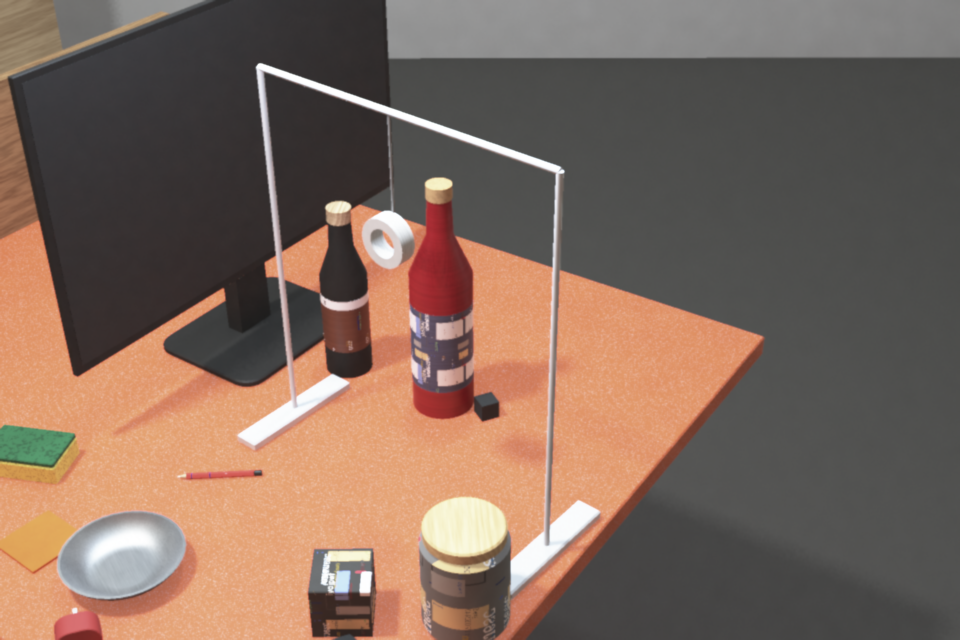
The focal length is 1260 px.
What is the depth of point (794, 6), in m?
4.454
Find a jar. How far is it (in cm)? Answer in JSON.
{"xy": [465, 570], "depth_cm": 116.7}
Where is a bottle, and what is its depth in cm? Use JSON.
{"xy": [344, 299], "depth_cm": 153.8}
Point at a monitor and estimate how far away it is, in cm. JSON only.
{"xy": [194, 173], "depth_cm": 148.8}
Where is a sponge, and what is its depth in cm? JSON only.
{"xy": [36, 453], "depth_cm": 143.0}
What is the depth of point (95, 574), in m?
1.306
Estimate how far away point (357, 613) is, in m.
1.220
